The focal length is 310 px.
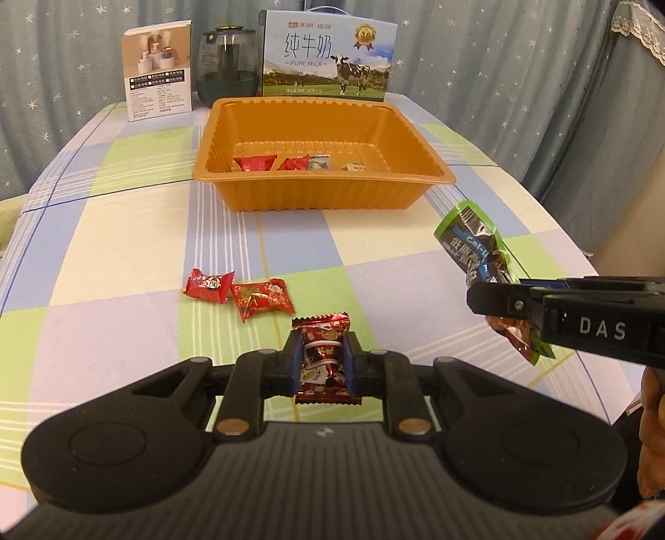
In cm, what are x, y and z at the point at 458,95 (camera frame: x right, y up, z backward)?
(46.4, 57.6, -88.6)

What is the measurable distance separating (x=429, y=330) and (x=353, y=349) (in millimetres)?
158

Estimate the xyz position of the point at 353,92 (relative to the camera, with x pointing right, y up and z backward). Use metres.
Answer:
(0.063, 0.368, -0.597)

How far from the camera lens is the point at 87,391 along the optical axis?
169mm

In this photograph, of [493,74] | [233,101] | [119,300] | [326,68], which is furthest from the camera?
[493,74]

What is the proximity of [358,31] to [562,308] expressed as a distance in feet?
2.056

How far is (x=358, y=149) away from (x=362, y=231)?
18.3 centimetres

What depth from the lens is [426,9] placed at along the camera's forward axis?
2.046 feet

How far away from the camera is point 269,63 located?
1.650ft

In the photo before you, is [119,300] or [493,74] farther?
[493,74]

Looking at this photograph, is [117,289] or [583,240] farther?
[583,240]

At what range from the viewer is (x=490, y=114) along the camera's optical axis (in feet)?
3.268

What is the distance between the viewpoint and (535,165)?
1.155 m

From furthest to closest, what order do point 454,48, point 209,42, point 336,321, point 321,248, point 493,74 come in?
point 493,74 → point 454,48 → point 209,42 → point 321,248 → point 336,321

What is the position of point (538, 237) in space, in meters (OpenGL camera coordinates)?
(0.311, 0.036, -0.370)

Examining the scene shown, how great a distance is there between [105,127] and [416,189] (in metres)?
0.586

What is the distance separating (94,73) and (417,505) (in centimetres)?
94.8

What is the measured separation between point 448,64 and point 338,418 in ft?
3.268

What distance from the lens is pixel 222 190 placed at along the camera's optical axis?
0.287 metres

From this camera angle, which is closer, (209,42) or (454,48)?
(209,42)

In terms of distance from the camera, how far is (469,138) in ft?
3.577

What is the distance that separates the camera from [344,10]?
582mm

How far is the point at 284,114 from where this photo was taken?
412 millimetres
